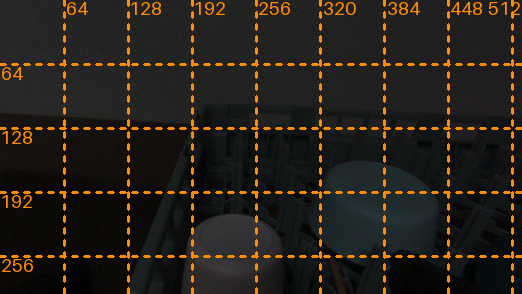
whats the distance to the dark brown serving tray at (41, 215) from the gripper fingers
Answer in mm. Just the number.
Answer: 353
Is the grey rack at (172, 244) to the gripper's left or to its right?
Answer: left
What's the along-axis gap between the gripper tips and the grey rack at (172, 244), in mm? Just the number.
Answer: 123
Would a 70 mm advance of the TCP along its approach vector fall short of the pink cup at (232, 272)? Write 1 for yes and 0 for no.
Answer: 0
